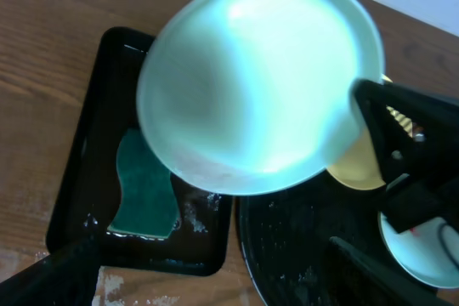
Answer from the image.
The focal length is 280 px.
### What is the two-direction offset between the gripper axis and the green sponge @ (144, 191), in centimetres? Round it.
Left by 8 centimeters; down by 11 centimeters.

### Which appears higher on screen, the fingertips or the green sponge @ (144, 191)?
The green sponge @ (144, 191).

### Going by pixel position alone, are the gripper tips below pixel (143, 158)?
Yes.

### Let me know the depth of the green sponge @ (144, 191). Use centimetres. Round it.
About 32 centimeters.

